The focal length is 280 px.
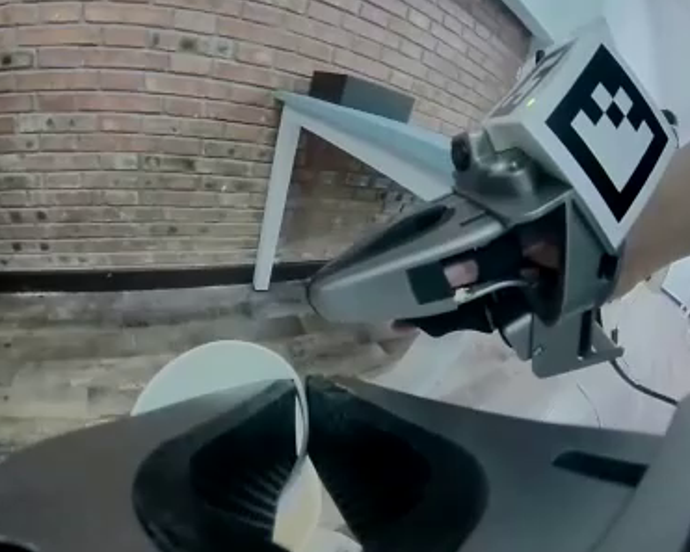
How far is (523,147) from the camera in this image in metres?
0.112

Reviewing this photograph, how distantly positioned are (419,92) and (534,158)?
3.627 feet

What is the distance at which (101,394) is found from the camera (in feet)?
1.866

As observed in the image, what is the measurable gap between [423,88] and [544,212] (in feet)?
3.734

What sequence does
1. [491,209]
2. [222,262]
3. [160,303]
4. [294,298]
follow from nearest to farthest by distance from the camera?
[491,209] < [160,303] < [222,262] < [294,298]

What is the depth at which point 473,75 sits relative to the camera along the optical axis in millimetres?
1041

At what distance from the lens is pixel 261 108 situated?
0.734 metres

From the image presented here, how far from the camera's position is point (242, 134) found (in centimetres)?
75.8

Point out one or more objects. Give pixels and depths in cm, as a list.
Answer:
- white table (278, 207): 93.6 cm
- bare brick wall (129, 49): 44.7 cm

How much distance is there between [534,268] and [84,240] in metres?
1.085

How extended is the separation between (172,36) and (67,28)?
0.927ft

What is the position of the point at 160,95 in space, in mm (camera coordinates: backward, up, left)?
(-566, 487, 489)

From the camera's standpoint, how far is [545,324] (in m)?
0.136

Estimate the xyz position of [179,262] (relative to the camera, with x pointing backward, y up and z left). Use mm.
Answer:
(-919, 37, 601)

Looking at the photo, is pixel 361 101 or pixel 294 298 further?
pixel 294 298

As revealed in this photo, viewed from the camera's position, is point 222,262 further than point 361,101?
Yes

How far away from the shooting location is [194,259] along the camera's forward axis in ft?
3.088

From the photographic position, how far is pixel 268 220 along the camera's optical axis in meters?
0.953
